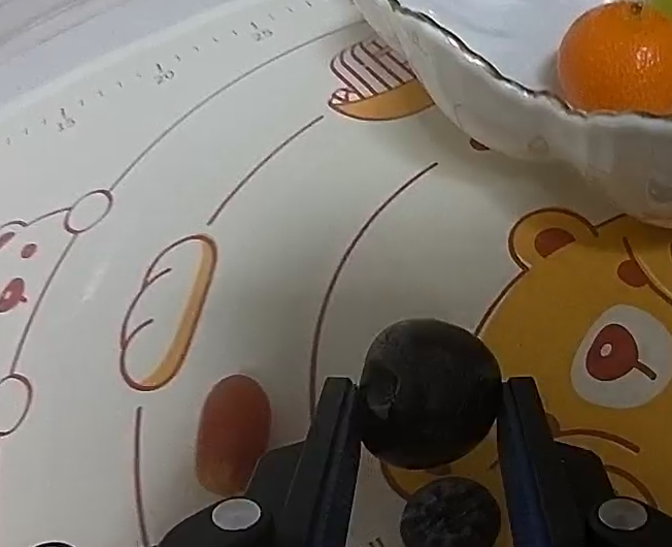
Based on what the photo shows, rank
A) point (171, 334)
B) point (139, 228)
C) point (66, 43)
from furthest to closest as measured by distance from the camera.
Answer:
point (66, 43) → point (139, 228) → point (171, 334)

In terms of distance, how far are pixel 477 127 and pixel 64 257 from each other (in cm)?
14.6

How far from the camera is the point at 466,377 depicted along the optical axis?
0.113 meters

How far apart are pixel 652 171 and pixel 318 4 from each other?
0.215 m

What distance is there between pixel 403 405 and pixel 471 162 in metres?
0.119

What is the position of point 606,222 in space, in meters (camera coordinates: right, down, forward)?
(0.084, -0.016, 0.185)

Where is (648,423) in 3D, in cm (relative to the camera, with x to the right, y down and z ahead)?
(7.8, 3.9, 14.4)

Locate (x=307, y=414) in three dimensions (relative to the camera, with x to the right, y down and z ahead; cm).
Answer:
(-0.8, 3.7, 16.2)

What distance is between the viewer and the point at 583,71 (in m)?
0.182

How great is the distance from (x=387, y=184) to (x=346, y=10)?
12.1cm

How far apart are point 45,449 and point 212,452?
5.8 cm

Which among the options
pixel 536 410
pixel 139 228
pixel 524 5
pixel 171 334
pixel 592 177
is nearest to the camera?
pixel 536 410

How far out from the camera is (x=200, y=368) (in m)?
0.176

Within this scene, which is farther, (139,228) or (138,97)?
(138,97)

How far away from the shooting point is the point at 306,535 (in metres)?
0.078

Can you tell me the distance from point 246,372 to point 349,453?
76mm

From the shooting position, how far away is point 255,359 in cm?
17.5

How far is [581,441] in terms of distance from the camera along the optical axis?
5.72 inches

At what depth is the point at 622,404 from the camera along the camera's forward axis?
14.9cm

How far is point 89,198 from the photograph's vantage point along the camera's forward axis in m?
0.226

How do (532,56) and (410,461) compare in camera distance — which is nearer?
(410,461)

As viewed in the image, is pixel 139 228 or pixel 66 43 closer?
pixel 139 228

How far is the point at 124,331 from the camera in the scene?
0.614 ft
